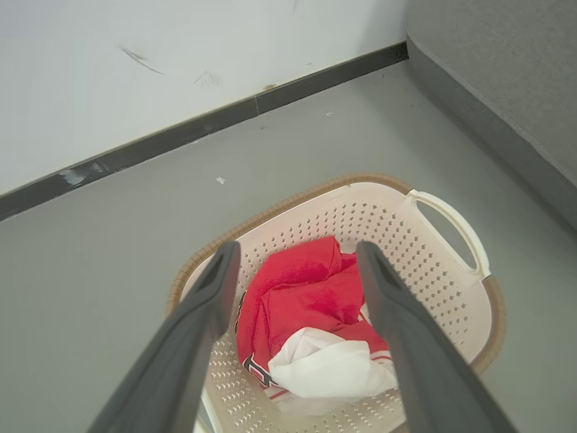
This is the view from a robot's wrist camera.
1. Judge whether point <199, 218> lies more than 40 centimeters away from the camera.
Yes.
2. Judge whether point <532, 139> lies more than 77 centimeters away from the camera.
No.
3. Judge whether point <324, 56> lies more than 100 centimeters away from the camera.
No.
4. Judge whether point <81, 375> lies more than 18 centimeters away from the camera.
Yes.
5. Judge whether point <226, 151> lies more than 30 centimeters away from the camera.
Yes.
